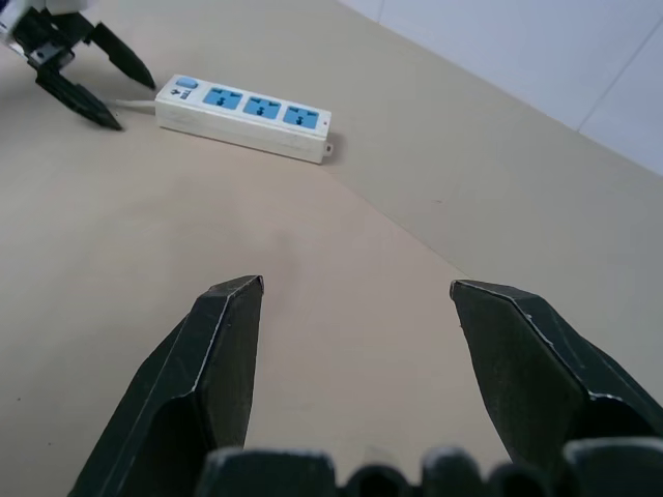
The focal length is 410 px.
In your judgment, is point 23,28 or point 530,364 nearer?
point 530,364

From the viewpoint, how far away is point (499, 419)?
8.1cm

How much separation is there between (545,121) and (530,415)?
681mm

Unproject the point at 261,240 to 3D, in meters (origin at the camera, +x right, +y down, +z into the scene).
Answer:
(-0.056, -0.006, 0.351)

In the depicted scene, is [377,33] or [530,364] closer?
[530,364]

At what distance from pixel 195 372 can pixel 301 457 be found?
0.02 m

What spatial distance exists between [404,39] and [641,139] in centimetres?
42.3

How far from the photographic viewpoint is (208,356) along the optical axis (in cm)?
6.4

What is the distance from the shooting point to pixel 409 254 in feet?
1.23

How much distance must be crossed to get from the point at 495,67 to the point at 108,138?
22.99 inches

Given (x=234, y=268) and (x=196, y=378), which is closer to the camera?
(x=196, y=378)

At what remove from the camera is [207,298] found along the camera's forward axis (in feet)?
0.25

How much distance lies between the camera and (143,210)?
343mm

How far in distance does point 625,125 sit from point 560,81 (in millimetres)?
112

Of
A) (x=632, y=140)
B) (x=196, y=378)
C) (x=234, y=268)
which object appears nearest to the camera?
(x=196, y=378)

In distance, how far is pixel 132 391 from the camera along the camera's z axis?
0.06m

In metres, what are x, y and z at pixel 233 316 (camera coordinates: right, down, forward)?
(-0.017, 0.012, 0.075)

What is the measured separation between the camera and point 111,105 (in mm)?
434

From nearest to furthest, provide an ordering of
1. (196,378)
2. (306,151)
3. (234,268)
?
1. (196,378)
2. (234,268)
3. (306,151)

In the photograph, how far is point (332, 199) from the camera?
0.41 m

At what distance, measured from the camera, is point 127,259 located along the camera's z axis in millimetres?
309

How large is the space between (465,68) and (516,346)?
0.73 m

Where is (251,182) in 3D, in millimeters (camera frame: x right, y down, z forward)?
(-74, -64, 400)
